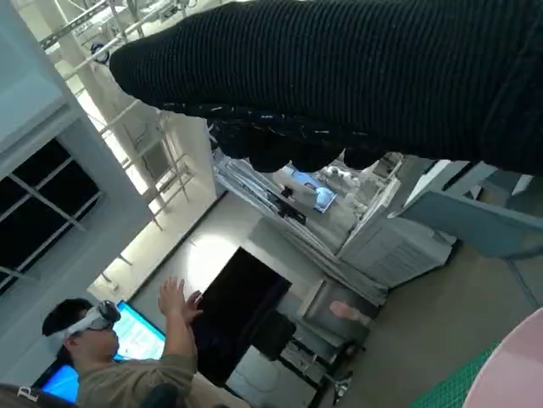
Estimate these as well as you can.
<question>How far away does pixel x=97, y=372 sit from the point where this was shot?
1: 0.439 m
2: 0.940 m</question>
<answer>2</answer>
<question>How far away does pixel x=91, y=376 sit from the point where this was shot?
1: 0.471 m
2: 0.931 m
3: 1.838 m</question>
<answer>2</answer>
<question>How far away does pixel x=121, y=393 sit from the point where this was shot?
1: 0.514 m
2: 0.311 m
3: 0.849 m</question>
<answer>3</answer>
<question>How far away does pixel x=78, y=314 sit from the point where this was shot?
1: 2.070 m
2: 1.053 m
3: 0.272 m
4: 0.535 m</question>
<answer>2</answer>
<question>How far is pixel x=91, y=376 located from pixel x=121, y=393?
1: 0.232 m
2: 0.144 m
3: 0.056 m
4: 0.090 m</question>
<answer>2</answer>
